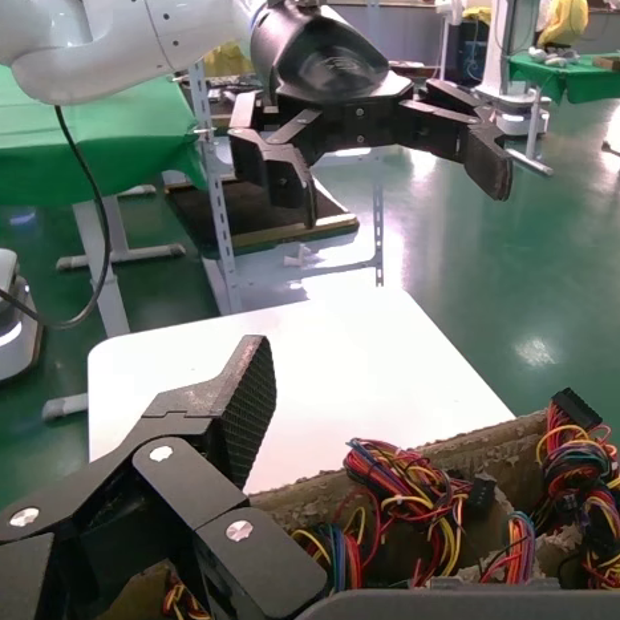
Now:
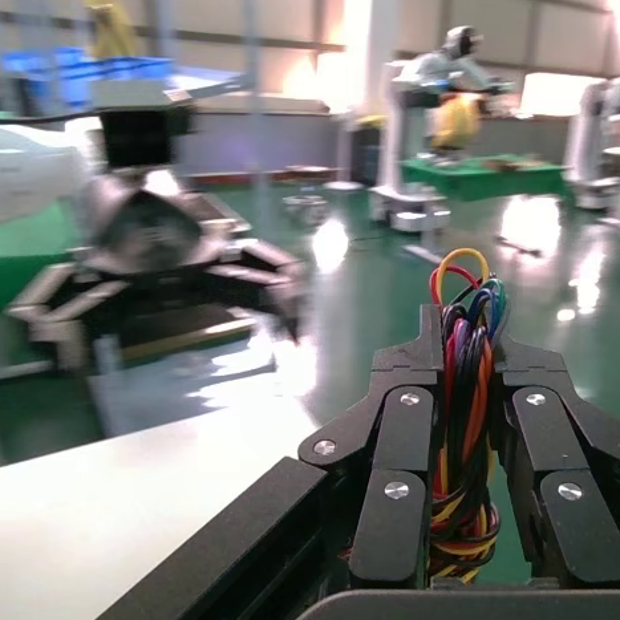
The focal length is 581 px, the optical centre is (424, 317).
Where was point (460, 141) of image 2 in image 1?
[569, 37]
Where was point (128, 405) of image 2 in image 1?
[239, 289]
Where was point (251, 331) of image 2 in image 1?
[358, 225]
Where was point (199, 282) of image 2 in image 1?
[389, 117]
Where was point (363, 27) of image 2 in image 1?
out of view
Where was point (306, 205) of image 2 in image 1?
hidden
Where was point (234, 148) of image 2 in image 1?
hidden
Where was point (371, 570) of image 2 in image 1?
on the gripper
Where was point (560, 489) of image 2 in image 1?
on the gripper
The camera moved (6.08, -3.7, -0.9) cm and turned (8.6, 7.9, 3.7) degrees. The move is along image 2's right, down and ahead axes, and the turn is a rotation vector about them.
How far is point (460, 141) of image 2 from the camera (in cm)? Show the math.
In image 1: (569, 37)
Lens distortion: small
With the camera's turn undone = (569, 37) rotated by (-8.6, -7.9, -3.7) degrees = (466, 137)
Parallax in x = 466 − 460 = 6 px, too small to triangulate
Estimated depth ≈ 456.6 cm
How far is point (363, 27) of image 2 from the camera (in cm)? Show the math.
In image 1: out of view, so can't triangulate
Estimated depth ≈ 393.6 cm
